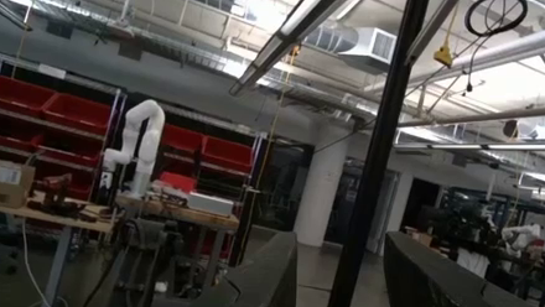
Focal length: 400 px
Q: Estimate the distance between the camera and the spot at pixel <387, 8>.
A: The camera is 3.76 m from the spot at pixel <387, 8>.
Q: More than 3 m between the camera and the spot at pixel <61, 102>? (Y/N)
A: Y
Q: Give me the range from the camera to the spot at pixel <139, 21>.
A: About 4.74 m from the camera.
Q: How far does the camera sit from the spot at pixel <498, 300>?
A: The spot at pixel <498, 300> sits about 0.06 m away.
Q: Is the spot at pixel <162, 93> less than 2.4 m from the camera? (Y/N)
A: N
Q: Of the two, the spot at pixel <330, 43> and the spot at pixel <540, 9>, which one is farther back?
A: That's the spot at pixel <330, 43>.
